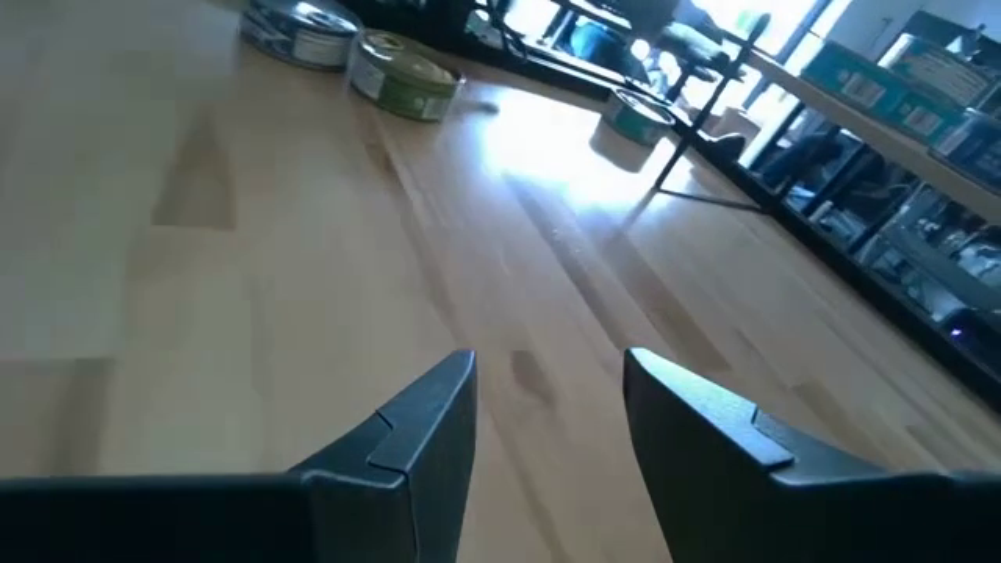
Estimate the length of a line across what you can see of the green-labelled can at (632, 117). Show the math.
Actual span ≈ 8.2 cm
Edges: (605, 107), (668, 130)
Apparent span = √((668 - 605)² + (130 - 107)²) = 67 px
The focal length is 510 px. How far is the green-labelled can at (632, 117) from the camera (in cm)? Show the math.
Depth = focal length × actual span / apparent span = 510 × 8.2 / 67 = 62.4 cm
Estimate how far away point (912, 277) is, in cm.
285.0
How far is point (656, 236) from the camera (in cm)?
42.3
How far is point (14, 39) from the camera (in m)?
0.26
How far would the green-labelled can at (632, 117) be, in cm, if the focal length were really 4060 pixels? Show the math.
Depth = focal length × actual span / apparent span = 4060 × 8.2 / 67 = 496.9 cm
